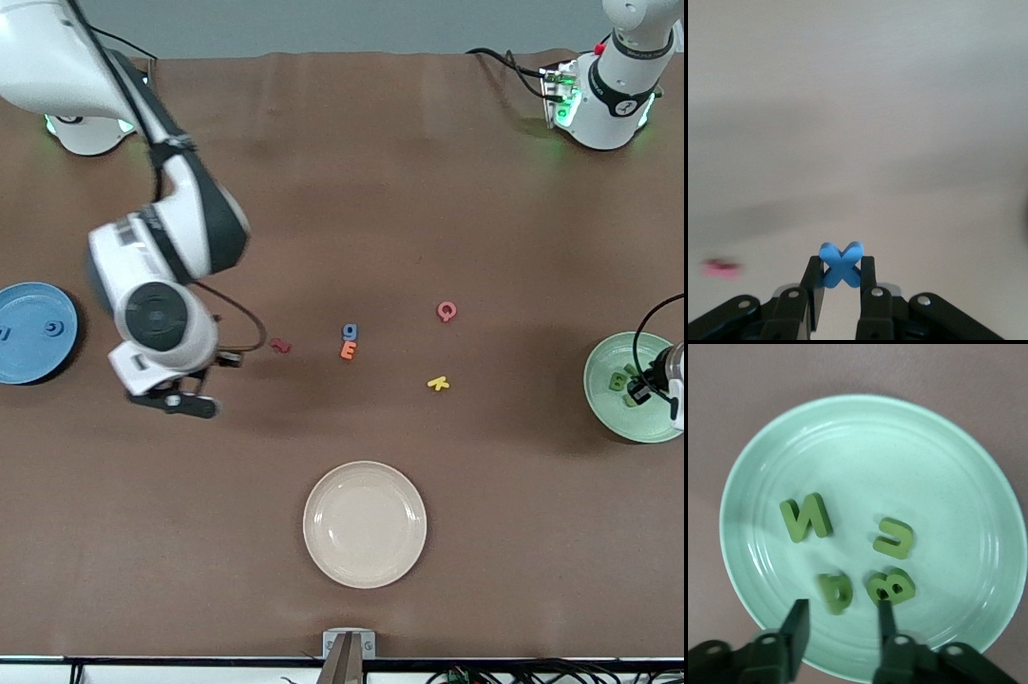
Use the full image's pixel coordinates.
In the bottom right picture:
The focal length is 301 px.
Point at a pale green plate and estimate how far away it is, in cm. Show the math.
Location: (867, 425)
Edges: (728, 573), (1014, 494)
Size in the image = √((1014 − 728)² + (573 − 494)²) = 297 px
True size ≈ 19.7 cm
Depth = focal length × true size / size in the image = 301 × 19.7 / 297 = 20.0 cm
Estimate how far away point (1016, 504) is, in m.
0.16
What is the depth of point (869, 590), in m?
0.22
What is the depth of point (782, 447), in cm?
19.5
